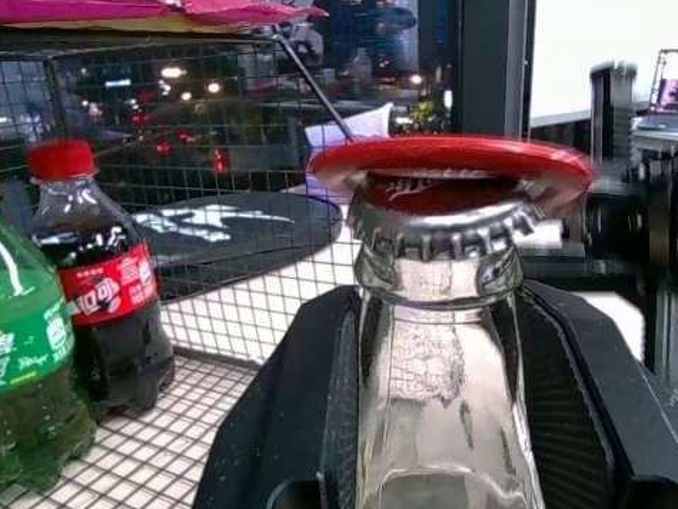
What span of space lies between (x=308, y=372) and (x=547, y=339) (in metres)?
0.03

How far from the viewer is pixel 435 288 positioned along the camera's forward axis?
79 mm

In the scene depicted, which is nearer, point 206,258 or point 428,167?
point 428,167

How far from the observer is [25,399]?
0.864ft

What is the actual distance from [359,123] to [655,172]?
570mm

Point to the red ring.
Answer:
[451, 165]

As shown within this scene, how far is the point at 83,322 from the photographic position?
0.30 meters

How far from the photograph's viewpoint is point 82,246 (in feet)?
0.97

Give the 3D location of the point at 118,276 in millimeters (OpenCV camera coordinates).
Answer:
(-115, 12, 305)

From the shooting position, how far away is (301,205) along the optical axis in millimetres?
652

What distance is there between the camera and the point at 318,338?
7.9 centimetres

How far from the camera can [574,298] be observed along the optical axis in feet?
0.28

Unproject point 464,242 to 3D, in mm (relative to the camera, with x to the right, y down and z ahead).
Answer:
(17, -2, 75)

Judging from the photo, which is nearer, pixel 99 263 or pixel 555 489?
pixel 555 489

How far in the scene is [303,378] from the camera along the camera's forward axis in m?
0.07

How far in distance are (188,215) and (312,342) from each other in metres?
0.57

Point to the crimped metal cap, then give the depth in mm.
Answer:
[441, 232], 75 mm

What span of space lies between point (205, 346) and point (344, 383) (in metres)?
0.35

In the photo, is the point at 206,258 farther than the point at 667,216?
Yes
